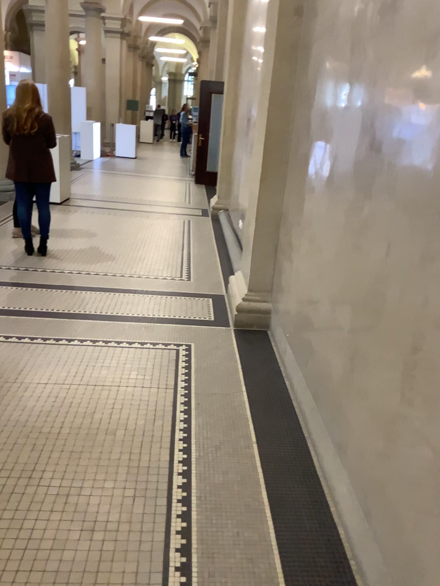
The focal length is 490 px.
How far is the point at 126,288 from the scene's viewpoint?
427cm

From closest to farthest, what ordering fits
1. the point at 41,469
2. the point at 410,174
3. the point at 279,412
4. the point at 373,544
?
the point at 410,174
the point at 373,544
the point at 41,469
the point at 279,412

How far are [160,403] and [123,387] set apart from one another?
26cm

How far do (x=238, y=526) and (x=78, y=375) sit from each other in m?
1.39

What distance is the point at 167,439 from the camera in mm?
2357

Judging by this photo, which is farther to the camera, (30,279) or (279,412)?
(30,279)

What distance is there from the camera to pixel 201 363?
312 centimetres

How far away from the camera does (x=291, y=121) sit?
10.4ft

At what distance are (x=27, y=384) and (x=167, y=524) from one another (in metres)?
1.27

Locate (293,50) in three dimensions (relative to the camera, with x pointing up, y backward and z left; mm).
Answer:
(1526, -3074, -458)

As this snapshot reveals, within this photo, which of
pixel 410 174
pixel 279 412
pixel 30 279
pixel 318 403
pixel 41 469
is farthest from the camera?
pixel 30 279

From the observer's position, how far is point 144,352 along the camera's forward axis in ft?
10.5

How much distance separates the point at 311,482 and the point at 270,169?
83.4 inches

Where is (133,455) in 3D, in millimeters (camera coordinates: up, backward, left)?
(-754, -2227, 404)

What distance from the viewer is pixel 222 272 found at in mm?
4812

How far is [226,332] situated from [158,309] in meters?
0.64

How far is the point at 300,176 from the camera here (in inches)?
115

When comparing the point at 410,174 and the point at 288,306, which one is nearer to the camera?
the point at 410,174

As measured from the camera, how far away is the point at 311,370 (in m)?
2.51

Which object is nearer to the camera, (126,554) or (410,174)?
(410,174)

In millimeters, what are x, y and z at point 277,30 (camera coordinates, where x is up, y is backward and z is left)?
(1695, -3146, -365)

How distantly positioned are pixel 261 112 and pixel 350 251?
1.69m

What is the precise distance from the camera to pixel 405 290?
4.93ft
